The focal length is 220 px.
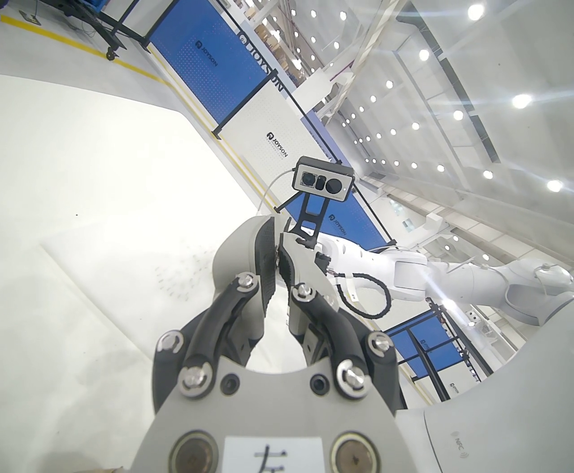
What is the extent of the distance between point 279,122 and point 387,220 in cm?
537.8

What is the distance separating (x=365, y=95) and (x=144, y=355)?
8.413m

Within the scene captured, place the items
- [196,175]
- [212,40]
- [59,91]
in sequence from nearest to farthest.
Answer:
1. [59,91]
2. [196,175]
3. [212,40]

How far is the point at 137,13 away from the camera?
2245mm

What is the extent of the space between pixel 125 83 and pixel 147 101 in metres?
0.213

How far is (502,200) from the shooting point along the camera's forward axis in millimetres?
4849

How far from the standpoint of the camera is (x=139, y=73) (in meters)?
2.172

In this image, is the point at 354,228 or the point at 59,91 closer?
the point at 59,91

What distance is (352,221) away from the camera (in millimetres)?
3223

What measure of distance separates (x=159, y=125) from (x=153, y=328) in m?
0.461

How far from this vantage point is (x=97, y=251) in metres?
0.228

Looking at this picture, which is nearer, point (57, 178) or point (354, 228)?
point (57, 178)

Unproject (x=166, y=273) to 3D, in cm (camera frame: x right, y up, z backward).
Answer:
(-15.4, -5.1, -28.7)

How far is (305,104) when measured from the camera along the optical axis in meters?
6.224

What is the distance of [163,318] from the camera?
0.250 metres

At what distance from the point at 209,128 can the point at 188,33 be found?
1.133 m

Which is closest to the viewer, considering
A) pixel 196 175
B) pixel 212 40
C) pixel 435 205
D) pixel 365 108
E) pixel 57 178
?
pixel 57 178

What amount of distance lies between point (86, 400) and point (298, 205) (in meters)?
3.183

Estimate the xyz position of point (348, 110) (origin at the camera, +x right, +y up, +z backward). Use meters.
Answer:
(2.318, 4.282, -7.148)

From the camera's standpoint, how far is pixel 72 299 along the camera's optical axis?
0.186 metres

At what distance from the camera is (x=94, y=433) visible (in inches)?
5.85

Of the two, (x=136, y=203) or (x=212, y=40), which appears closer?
(x=136, y=203)

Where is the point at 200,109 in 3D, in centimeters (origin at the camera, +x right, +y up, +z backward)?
(-107.8, 172.9, -285.6)
